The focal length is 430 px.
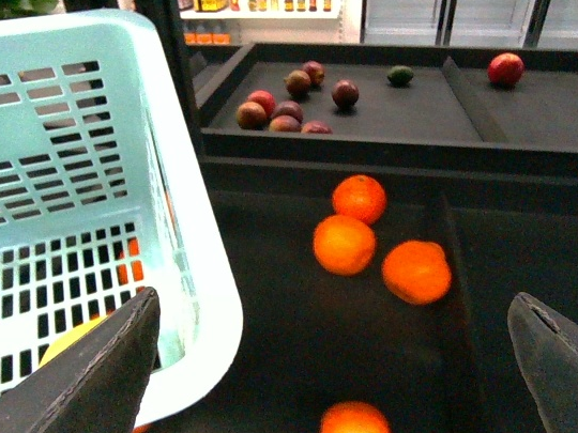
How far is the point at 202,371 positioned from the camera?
16.6 centimetres

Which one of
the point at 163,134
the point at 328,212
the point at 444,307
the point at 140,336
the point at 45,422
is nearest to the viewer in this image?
the point at 45,422

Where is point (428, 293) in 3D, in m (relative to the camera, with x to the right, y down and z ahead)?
(0.191, 0.105, 0.577)

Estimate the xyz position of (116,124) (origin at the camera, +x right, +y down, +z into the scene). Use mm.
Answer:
(-145, -77, 358)

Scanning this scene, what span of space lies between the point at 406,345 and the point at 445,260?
137 mm

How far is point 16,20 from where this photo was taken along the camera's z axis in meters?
0.296

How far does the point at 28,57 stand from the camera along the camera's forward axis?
30.0 cm

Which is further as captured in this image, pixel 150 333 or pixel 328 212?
pixel 328 212

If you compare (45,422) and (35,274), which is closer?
(45,422)

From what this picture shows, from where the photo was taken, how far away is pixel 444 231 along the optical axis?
654mm

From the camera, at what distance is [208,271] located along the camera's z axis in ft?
0.626

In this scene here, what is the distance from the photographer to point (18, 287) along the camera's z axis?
1.253ft

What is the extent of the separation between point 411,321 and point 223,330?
473 millimetres

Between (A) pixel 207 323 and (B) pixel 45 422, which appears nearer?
(B) pixel 45 422

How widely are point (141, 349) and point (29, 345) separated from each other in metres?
0.329

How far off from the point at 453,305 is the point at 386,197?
30.0 centimetres

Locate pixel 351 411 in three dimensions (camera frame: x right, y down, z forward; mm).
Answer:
(64, 199, 434)

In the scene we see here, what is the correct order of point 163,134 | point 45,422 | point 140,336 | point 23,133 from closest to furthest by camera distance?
point 45,422 < point 140,336 < point 163,134 < point 23,133

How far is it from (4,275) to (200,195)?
0.282 meters

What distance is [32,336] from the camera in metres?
0.357

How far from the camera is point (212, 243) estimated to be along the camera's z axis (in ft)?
0.656

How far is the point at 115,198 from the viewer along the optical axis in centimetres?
41.7

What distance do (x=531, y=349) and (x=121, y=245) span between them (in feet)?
1.280
